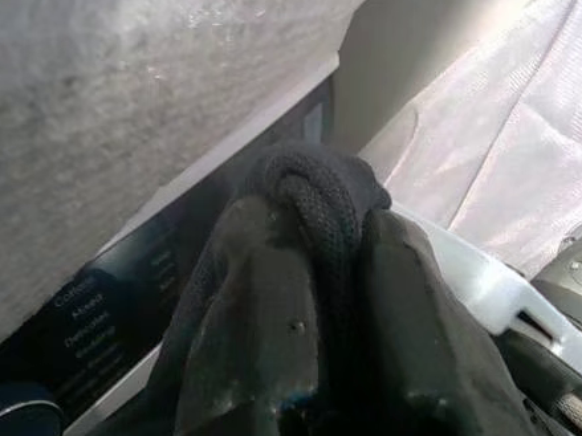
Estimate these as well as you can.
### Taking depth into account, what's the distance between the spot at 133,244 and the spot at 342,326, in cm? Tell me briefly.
approx 20cm

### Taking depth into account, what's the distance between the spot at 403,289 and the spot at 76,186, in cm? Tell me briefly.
approx 8cm

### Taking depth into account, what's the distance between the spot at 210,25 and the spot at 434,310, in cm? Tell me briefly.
approx 8cm

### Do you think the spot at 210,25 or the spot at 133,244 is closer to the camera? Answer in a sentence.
The spot at 210,25 is nearer the lens.

